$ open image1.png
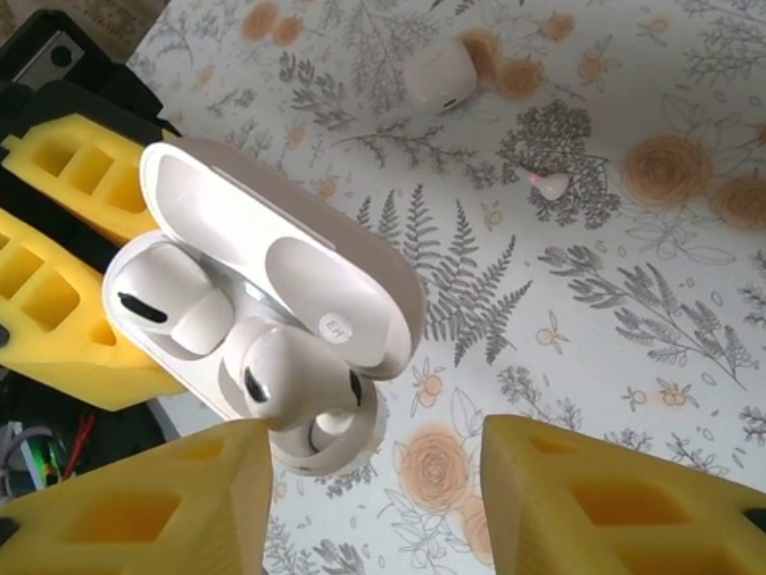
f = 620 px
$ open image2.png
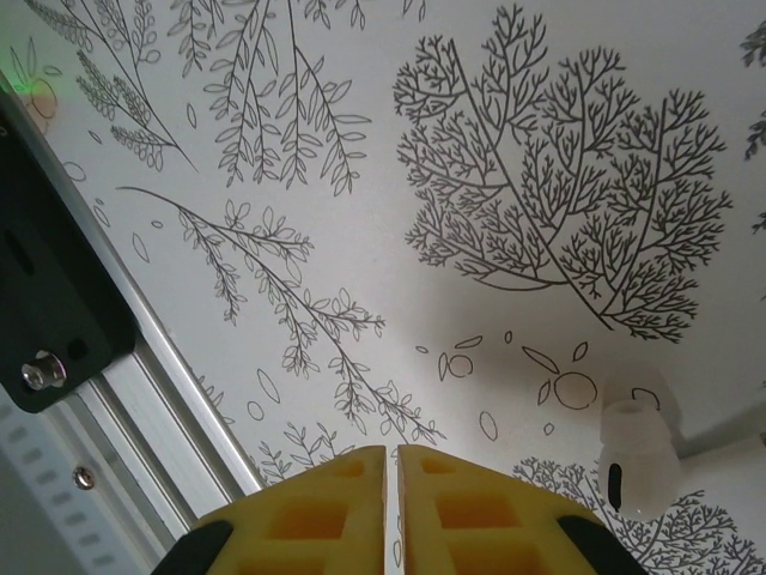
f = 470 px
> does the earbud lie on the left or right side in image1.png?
left
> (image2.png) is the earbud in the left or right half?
right
